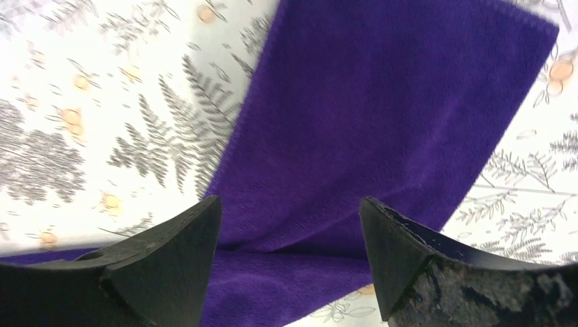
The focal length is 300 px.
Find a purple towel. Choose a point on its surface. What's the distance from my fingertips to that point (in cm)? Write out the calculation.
Where the fingertips would meet: at (289, 201), depth ≈ 14.9 cm
Purple towel: at (394, 78), depth ≈ 17.1 cm
Forward = object depth − fingertip depth = 17.1 − 14.9 = 2.2 cm
Right of the fingertips ≈ 6.1 cm
Down from the fingertips ≈ -6.9 cm
Straight-line distance = √(forward² + right² + down²) = √(2.2² + 6.1² + (-6.9)²) = 9.5 cm
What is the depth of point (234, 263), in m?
0.205
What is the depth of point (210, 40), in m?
0.170
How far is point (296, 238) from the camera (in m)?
0.203
